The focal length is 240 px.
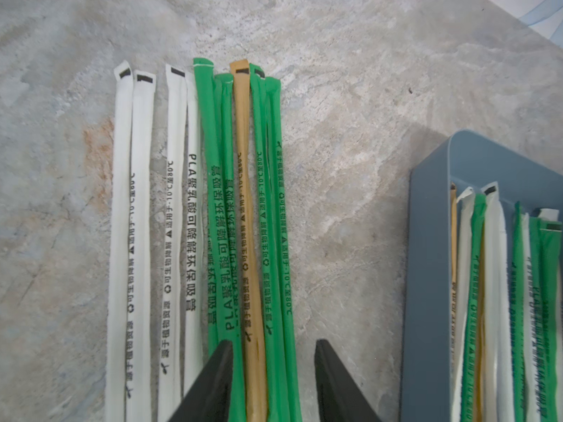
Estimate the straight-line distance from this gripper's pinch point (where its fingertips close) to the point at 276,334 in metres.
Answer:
0.048

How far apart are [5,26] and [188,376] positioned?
0.230m

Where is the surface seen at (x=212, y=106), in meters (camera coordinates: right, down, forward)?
(-0.047, -0.067, 0.160)

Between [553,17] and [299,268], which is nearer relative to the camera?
[299,268]

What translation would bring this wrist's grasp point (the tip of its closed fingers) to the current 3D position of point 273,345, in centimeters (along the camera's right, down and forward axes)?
(-0.3, 2.2, 4.2)

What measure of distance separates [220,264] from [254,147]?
8.4 cm

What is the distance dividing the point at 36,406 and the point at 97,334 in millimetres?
34

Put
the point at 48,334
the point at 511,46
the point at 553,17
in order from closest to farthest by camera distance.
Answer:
the point at 48,334 → the point at 511,46 → the point at 553,17

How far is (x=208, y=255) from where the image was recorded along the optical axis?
140 mm

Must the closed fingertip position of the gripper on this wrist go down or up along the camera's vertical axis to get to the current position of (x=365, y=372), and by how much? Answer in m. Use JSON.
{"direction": "down", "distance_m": 0.047}

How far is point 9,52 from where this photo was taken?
0.143 meters

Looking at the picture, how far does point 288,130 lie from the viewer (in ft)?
0.613

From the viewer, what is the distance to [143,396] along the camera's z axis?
114mm

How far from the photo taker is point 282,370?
13.6cm

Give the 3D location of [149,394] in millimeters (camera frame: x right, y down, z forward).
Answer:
(-66, 85, 115)

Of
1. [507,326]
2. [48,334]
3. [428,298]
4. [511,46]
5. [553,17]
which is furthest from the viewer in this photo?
[553,17]

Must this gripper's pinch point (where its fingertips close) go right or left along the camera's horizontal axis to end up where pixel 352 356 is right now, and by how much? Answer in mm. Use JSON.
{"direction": "right", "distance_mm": 48}

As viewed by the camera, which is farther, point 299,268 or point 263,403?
point 299,268

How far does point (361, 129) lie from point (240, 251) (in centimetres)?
14.4

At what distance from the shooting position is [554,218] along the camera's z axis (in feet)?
0.753

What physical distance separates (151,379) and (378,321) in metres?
0.142

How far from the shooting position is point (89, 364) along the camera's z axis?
11.5 centimetres

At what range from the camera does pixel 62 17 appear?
159 millimetres

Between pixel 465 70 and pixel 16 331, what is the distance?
1.411 feet

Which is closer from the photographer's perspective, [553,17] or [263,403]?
[263,403]

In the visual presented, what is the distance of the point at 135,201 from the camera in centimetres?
13.6

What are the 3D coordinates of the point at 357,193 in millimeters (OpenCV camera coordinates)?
(60, -13, 189)
